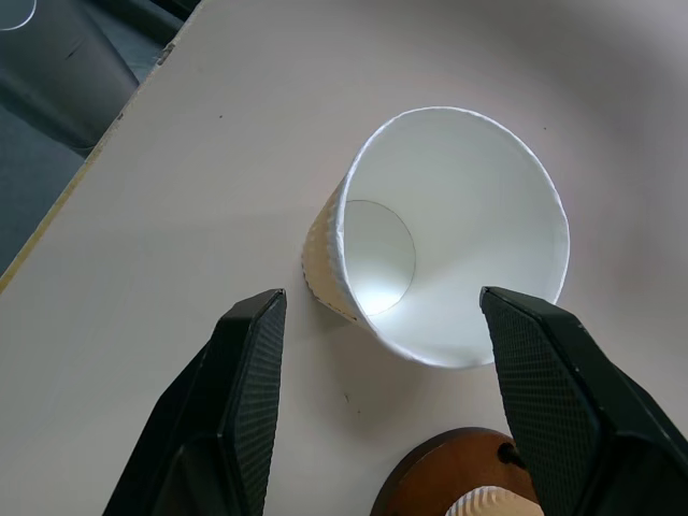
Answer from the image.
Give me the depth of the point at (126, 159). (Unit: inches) 6.7 in
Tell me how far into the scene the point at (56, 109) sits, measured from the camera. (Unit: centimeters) 33.8 cm
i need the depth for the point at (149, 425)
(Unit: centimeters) 6.3 cm
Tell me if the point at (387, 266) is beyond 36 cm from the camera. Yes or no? no
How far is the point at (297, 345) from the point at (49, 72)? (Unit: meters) 0.287 m
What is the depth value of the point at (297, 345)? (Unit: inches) 7.3 in
